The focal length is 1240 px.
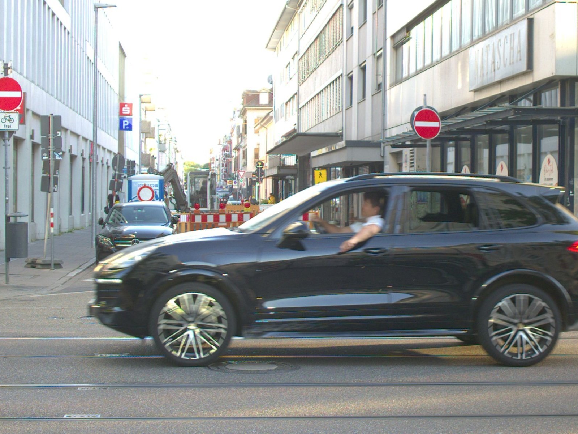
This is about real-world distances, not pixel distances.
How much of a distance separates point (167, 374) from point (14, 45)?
878 inches

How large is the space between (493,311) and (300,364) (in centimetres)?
177

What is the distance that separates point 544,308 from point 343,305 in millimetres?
1784

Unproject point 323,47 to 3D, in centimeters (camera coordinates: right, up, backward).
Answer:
(197, 956, -7014)

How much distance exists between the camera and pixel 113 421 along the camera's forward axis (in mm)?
8443

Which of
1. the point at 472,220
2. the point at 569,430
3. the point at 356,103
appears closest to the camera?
the point at 569,430

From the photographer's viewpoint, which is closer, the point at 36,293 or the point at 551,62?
the point at 36,293

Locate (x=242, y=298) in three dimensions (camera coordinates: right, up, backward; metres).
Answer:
(-0.40, -0.69, -10.63)

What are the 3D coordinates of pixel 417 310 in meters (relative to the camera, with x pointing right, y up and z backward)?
(1.12, -0.81, -10.82)

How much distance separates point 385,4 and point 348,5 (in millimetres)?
11043

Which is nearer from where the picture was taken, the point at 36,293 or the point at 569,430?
the point at 569,430

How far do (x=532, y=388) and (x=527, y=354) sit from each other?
3.54 feet

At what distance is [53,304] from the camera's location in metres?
17.2

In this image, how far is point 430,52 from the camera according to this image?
37.2m

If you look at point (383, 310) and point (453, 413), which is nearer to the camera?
point (453, 413)

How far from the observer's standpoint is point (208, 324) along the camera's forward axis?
10748 millimetres

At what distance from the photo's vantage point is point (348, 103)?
58.0 m

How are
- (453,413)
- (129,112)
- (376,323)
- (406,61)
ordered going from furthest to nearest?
(129,112) → (406,61) → (376,323) → (453,413)

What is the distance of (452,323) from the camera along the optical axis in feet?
35.6

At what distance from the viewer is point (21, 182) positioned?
3247 centimetres

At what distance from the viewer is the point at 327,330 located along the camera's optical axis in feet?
35.5

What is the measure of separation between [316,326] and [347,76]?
47.5 metres

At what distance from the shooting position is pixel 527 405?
30.1 ft
